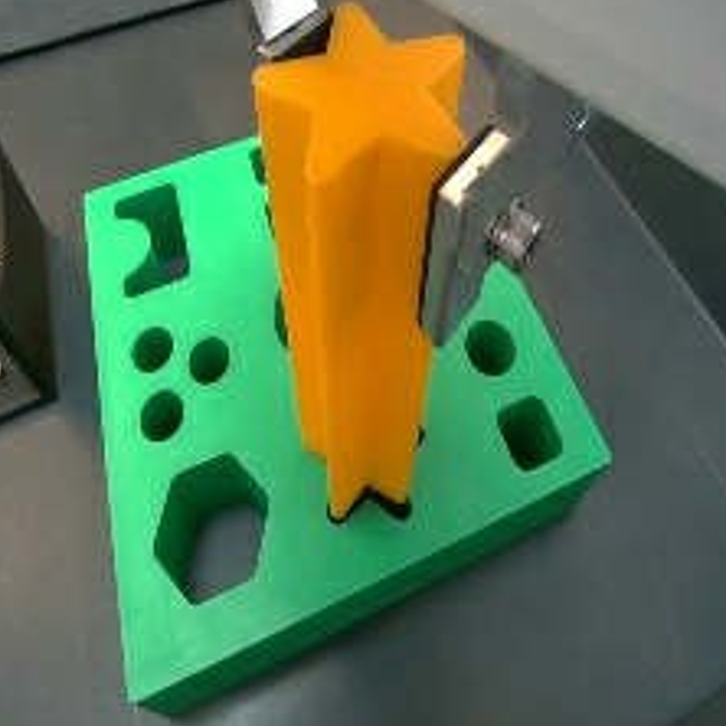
which one closer to camera, the surface at (541,158) or the surface at (655,665)?
=> the surface at (541,158)
Who's closer to the camera, the surface at (8,201) or the surface at (380,233)?
=> the surface at (380,233)
depth of the surface at (554,397)
Answer in inches.
=> 10.2 in
